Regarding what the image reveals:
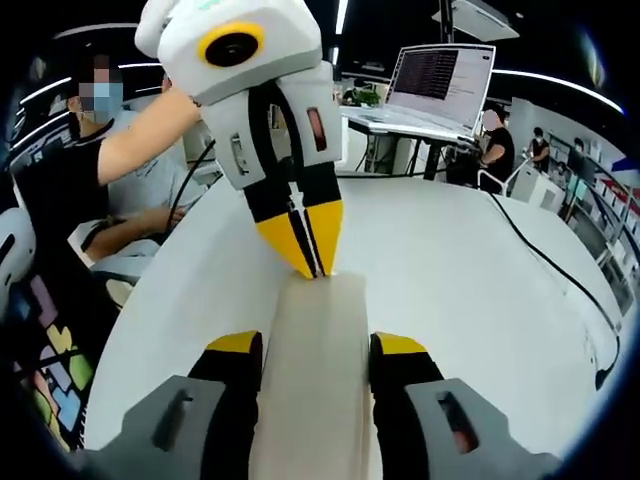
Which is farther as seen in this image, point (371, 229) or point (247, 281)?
point (371, 229)

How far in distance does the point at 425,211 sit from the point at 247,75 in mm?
296

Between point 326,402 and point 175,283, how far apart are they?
17.3 cm

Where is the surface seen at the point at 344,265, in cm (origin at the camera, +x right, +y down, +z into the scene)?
(2.6, 2.5, 20.0)

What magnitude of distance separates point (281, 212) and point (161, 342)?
0.469 feet

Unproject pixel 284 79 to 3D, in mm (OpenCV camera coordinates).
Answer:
(-19, -90, 93)

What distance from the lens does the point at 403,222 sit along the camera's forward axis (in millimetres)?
265

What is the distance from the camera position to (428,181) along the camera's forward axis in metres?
0.403

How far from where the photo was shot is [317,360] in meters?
0.094

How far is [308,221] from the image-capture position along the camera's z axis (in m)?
0.118

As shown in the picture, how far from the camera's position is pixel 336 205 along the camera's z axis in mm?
115

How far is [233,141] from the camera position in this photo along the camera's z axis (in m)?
0.107

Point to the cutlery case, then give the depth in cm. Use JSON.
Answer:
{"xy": [312, 400], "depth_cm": 7.7}

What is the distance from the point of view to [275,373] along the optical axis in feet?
0.288

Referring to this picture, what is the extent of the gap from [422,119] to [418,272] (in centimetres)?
41.0

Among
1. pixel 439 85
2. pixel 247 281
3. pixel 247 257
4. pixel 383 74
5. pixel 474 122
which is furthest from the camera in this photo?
pixel 383 74

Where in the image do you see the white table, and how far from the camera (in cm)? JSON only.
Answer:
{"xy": [450, 260], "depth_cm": 20.8}

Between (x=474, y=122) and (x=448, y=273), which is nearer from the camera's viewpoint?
(x=448, y=273)

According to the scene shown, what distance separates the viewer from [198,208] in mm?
278
